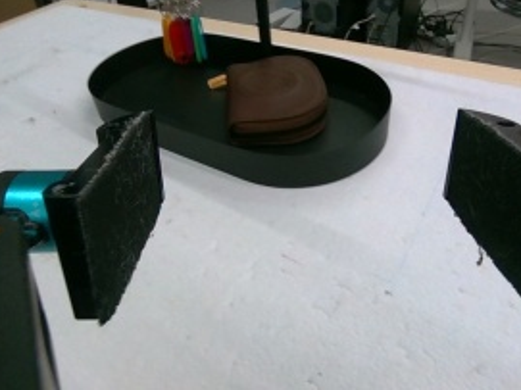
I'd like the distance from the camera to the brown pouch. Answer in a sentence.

The depth is 33.8 centimeters.

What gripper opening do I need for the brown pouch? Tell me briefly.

Close to 8.4 centimeters.

